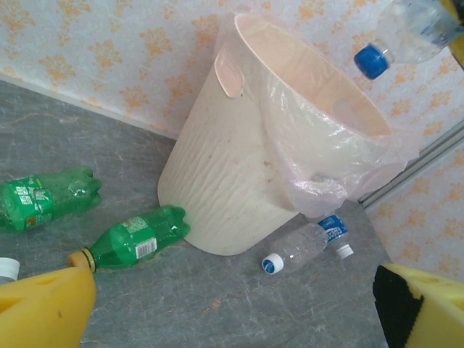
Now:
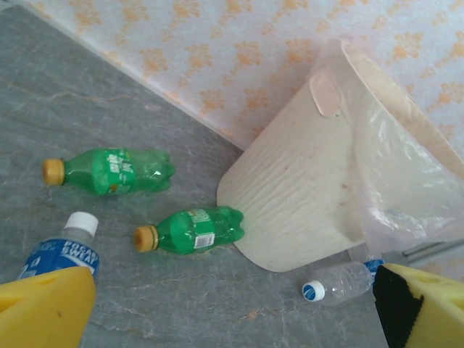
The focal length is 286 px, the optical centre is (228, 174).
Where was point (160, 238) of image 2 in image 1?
[96, 259]
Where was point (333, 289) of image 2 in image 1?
[291, 256]
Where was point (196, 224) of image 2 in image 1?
[132, 234]
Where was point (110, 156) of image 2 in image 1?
[17, 188]
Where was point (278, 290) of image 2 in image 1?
[239, 272]
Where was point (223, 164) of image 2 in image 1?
[160, 161]
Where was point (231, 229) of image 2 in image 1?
[173, 228]
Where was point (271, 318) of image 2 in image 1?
[236, 301]
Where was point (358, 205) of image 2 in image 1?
[282, 179]
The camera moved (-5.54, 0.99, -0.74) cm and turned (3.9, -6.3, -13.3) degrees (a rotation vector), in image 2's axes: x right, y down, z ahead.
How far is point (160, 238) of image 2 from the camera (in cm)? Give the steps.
Same point in image 1: (96, 259)
Lens distortion: small
Without the rotation = (96, 259) rotated by (-3.9, 6.3, 13.3) degrees = (113, 247)
Parallax in x = 113 - 160 = -47 px
Pixels from centre = 113 - 228 = -115 px
Depth = (focal length * move right - pixels from centre * move ahead) / parallax = (286 * (-5.54) - (-115) * (-0.74)) / (-47) = (-1584.44 - 85.1) / (-47) = -1669.54 / (-47) = 35.5 cm
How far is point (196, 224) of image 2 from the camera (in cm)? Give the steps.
Same point in image 1: (132, 234)
Lens distortion: small
Without the rotation = (132, 234) rotated by (-3.9, 6.3, 13.3) degrees = (151, 232)
Parallax in x = 151 - 196 = -45 px
Pixels from centre = 151 - 228 = -77 px
Depth = (focal length * move right - pixels from centre * move ahead) / parallax = (286 * (-5.54) - (-77) * (-0.74)) / (-45) = (-1584.44 - 56.98) / (-45) = -1641.42 / (-45) = 36.5 cm
